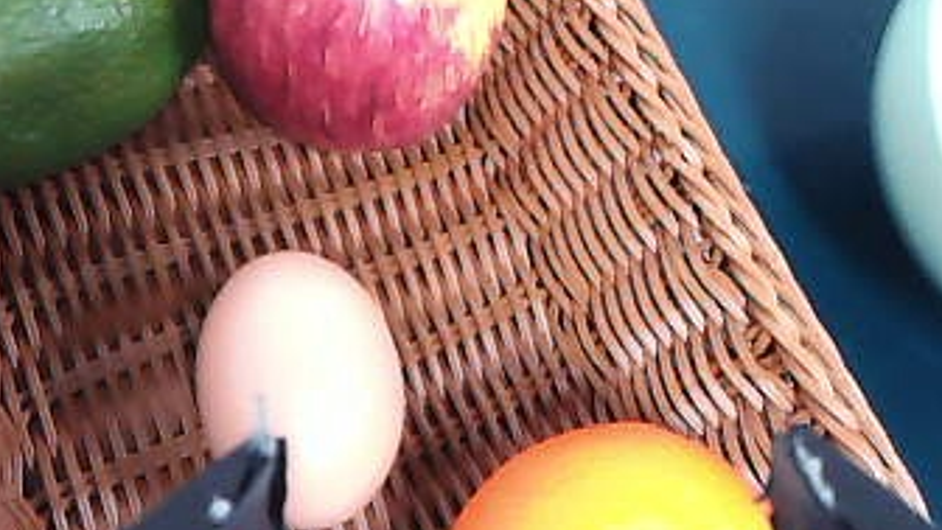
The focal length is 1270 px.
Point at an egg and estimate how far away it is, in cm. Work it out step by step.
Position in the image: (295, 346)
Opposite edges: (299, 253), (299, 525)
Span in pixels = 525 - 253 = 272 px
Actual span ≈ 5.8 cm
Distance from the camera = focal length * actual span / span in pixels = 1270 * 5.8 / 272 = 27.1 cm
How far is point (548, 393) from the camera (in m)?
0.320
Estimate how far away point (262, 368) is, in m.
0.266
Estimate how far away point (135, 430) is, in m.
0.292
